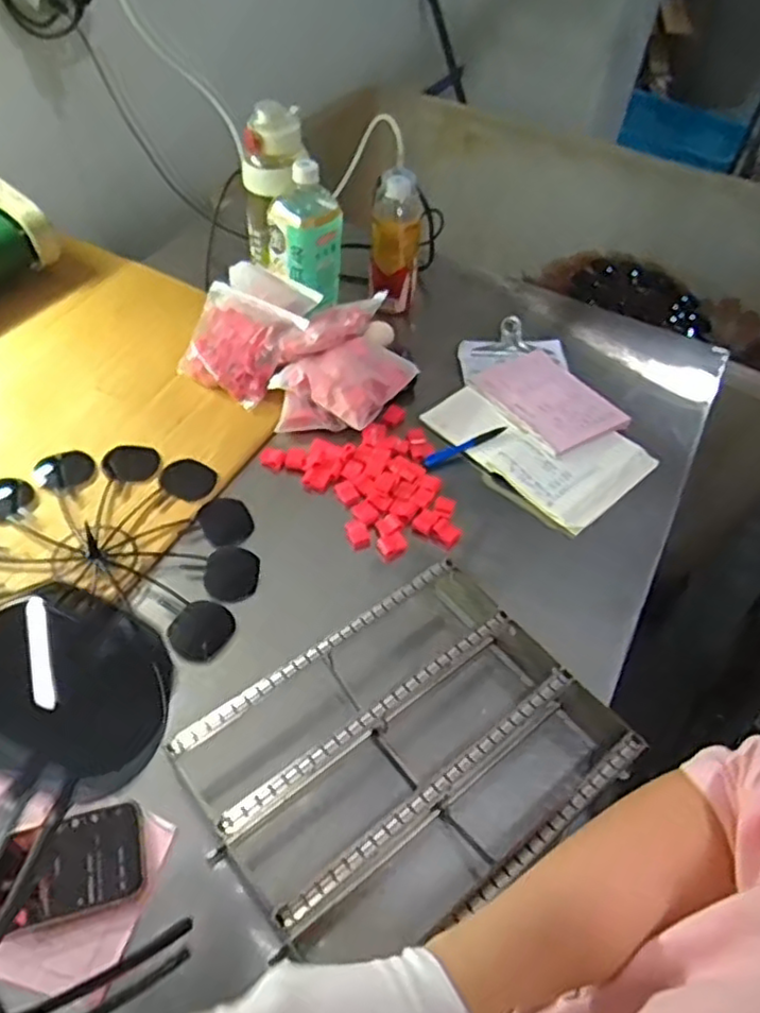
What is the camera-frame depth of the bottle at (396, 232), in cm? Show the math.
Opposite edges: (396, 167), (396, 314)
Real size across the view ≈ 20.7 cm
Apparent size = 314 − 167 = 147 px
Focal length ≈ 710 px
Depth = focal length × real size / apparent size = 710 × 20.7 / 147 = 100.0 cm
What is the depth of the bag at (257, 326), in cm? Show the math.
Opposite edges: (267, 270), (208, 387)
Real size across the view ≈ 17.0 cm
Apparent size = √((267 − 208)² + (387 − 270)²) = 131 px
Depth = focal length × real size / apparent size = 710 × 17.0 / 131 = 92.1 cm
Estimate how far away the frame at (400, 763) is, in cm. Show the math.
Opposite edges: (242, 885), (567, 668)
Real size across the view ≈ 32.5 cm
Apparent size = √((567 − 242)² + (885 − 668)²) = 391 px
Depth = focal length × real size / apparent size = 710 × 32.5 / 391 = 59.0 cm
